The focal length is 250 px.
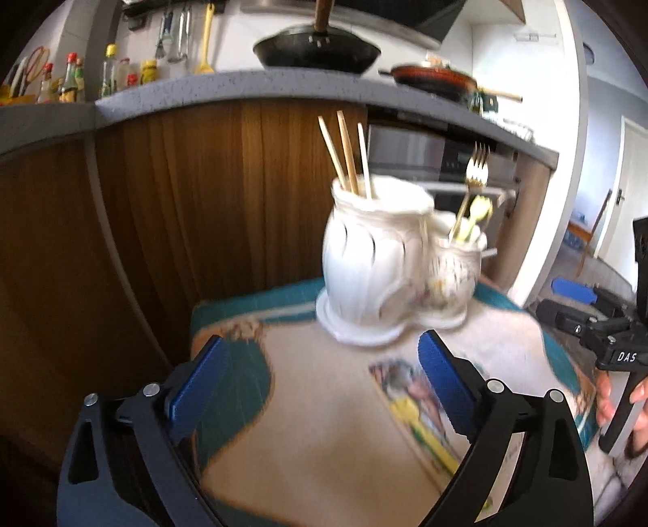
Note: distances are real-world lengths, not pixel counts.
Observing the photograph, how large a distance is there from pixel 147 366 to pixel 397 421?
0.458m

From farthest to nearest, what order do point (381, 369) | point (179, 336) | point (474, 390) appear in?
point (179, 336) → point (381, 369) → point (474, 390)

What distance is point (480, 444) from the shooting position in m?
0.042

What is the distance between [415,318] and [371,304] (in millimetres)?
79

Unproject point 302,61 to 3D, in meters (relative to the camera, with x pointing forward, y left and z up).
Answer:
(0.451, 0.053, 0.501)

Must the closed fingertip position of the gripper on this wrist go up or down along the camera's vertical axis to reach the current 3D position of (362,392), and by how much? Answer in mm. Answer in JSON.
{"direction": "down", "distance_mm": 77}

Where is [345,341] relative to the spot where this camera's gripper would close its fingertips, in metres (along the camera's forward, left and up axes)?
(0.100, -0.021, -0.035)

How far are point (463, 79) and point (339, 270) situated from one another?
2.709ft

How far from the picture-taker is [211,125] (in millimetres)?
296

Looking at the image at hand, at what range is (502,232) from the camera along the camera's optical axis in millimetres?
738

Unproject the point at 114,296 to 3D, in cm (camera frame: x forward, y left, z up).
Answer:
(30.6, 35.1, -4.9)

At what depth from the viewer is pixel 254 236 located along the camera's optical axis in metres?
0.422

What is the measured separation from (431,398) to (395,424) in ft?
0.146

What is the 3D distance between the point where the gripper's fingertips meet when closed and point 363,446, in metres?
0.114

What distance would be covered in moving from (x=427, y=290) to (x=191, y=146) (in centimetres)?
36.4

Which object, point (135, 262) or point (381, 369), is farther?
point (135, 262)

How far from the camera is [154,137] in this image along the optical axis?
266 millimetres

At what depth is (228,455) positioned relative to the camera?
0.461 feet

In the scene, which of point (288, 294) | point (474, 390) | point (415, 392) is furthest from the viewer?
point (288, 294)

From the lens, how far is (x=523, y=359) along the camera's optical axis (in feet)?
0.709

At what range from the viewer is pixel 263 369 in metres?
0.214

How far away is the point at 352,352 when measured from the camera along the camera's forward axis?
24.1 cm

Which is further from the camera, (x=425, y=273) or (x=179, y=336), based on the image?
(x=179, y=336)

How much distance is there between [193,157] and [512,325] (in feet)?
1.705

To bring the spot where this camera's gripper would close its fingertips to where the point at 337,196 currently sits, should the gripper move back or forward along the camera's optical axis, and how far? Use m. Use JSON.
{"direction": "forward", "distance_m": 0.050}

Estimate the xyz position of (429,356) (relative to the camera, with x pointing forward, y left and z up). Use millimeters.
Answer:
(100, -47, -40)

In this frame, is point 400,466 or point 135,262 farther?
point 135,262
